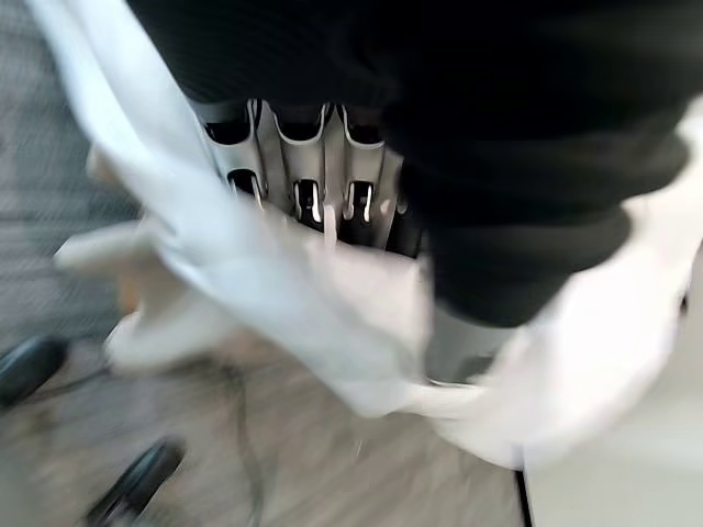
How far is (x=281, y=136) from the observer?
111 millimetres

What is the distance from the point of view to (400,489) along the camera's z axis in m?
1.053

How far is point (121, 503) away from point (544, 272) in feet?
2.494

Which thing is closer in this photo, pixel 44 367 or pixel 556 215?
pixel 556 215

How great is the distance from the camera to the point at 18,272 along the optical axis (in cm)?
52.7

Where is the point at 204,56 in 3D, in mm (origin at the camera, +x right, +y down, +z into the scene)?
(-30, -44, 67)

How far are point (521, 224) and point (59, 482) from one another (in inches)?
30.81

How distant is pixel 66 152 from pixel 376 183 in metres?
0.680

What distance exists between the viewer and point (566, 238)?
0.069 m

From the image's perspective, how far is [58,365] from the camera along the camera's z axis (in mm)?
550

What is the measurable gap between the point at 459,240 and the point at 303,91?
1.78 inches

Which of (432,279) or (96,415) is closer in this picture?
(432,279)

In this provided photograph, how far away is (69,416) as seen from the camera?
0.562m

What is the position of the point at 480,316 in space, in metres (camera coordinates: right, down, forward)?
(0.036, 0.010, 0.101)

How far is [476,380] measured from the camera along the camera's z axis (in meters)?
0.131

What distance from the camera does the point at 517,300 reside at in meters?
0.089

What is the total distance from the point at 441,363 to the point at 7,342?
684 millimetres

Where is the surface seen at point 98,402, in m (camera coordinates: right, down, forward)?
(-0.443, 0.203, 0.586)

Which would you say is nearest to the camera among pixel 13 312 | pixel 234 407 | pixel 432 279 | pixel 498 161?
pixel 498 161

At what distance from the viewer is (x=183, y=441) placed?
670 millimetres

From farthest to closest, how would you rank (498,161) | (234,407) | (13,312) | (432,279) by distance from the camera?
(234,407), (13,312), (432,279), (498,161)

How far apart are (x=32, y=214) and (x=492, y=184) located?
724mm
